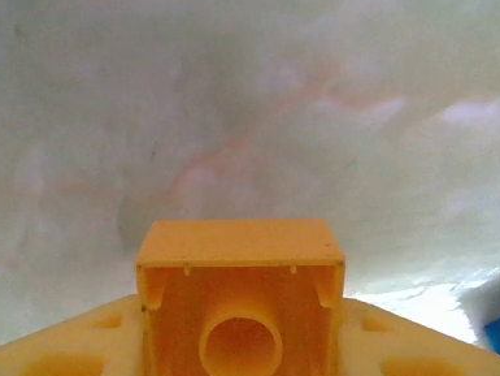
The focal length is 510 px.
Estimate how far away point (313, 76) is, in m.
0.121
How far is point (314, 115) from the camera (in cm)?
12.2
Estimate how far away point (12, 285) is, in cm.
12.8
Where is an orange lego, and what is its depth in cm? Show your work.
Location: (242, 294)
Endpoints: (143, 333), (337, 333)
Size in the image = 337 - 143 = 194 px
True size ≈ 2.9 cm
Distance = focal length × true size / size in the image = 510 × 2.9 / 194 = 7.6 cm
